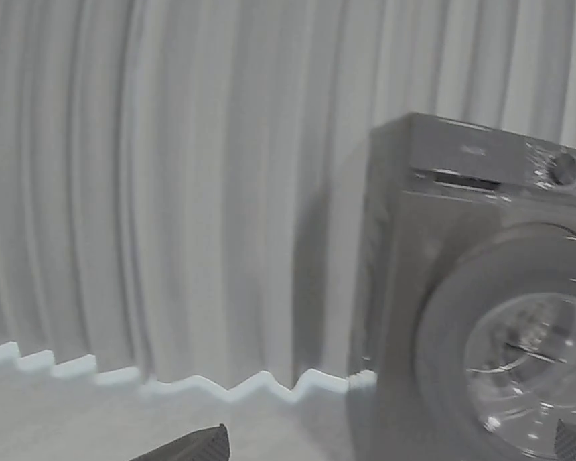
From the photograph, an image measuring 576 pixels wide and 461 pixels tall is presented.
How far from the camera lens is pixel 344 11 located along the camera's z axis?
2.956 ft

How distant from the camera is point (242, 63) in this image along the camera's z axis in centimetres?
87.3

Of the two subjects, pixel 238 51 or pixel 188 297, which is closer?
pixel 238 51

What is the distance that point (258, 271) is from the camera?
1.023m

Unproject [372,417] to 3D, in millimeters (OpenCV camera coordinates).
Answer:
(155, 380, 632)

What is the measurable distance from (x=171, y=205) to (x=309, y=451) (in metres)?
0.776

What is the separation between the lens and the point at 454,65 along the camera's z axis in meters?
0.868

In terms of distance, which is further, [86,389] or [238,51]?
[86,389]

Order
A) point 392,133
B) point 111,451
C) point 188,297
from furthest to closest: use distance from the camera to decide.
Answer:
point 188,297, point 111,451, point 392,133

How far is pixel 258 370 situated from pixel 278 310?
0.255 metres

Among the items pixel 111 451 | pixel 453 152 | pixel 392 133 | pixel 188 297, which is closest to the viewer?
pixel 453 152

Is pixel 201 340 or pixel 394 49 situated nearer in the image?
pixel 394 49

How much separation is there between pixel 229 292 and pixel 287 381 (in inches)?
14.25

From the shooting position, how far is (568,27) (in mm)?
761

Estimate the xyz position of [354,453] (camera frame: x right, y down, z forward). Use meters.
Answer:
(0.151, 0.597, 0.812)

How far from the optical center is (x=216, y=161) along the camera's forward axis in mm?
921

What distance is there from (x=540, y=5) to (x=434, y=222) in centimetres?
89.8

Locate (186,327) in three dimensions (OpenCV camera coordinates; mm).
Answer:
(-329, 301, 1095)

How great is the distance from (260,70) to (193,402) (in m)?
0.987

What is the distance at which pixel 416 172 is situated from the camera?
1.694ft

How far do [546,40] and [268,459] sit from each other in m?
1.483

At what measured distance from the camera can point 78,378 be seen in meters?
1.114

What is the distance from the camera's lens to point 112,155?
979mm
